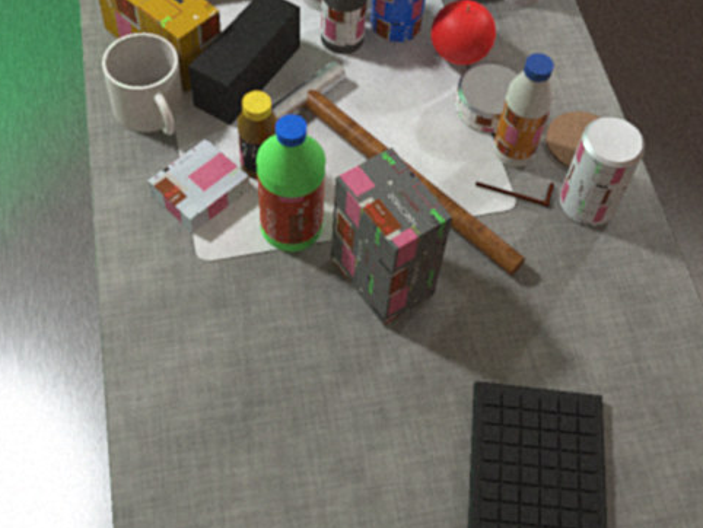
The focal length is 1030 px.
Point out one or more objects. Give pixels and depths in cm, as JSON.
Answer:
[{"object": "bottle", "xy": [254, 129], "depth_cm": 109.4}, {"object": "box", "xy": [155, 8], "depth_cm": 116.6}]

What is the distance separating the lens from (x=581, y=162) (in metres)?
1.09

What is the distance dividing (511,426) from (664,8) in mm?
1689

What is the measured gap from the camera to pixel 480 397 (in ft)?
3.39

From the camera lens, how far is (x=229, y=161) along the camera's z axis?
1.15m

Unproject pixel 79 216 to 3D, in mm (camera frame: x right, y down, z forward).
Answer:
(-536, -94, 2034)

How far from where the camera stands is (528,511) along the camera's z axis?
97.6 centimetres

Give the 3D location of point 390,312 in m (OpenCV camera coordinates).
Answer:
(0.040, 0.050, 1.064)

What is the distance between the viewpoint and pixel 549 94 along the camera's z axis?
3.606ft

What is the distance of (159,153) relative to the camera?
3.880 feet

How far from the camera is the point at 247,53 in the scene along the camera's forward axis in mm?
1169

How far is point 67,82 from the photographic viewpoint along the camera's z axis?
2202 millimetres
